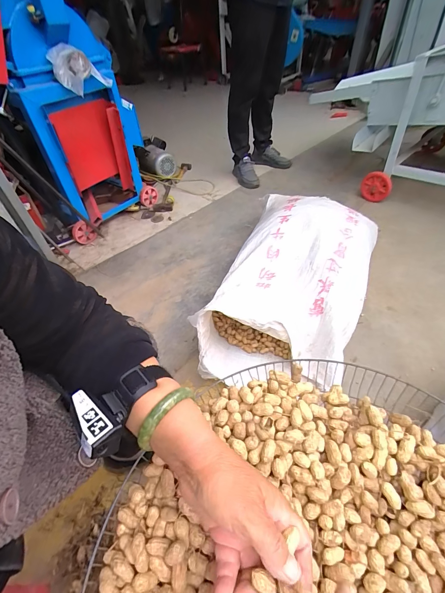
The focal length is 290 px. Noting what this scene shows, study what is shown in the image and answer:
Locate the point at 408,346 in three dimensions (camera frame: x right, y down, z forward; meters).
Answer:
(0.597, 0.161, 0.925)

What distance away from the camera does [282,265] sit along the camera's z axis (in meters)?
0.98

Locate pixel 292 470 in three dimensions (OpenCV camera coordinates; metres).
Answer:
(0.085, 0.210, 0.347)

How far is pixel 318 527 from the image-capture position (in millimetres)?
319

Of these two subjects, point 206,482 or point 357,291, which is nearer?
point 206,482

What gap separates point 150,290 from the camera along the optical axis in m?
1.16

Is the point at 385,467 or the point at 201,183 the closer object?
the point at 385,467

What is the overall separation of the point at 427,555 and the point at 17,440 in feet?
1.38

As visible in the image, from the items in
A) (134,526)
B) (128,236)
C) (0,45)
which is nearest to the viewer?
(134,526)

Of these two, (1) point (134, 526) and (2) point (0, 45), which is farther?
(2) point (0, 45)

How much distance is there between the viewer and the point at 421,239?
125.3cm

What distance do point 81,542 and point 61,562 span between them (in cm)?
4.6

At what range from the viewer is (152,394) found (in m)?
0.29

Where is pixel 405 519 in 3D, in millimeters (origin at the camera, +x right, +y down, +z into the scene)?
(202, 246, 319)

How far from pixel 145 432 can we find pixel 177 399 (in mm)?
42

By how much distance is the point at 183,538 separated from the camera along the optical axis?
289mm

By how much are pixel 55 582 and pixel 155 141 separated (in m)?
1.93

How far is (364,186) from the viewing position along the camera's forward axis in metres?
1.48

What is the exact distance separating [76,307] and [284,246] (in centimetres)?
79.3

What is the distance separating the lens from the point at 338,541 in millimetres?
307

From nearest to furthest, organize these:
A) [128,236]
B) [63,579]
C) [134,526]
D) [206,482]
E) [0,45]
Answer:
[206,482], [134,526], [63,579], [0,45], [128,236]

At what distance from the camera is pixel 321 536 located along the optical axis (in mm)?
312

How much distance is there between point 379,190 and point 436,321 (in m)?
0.79
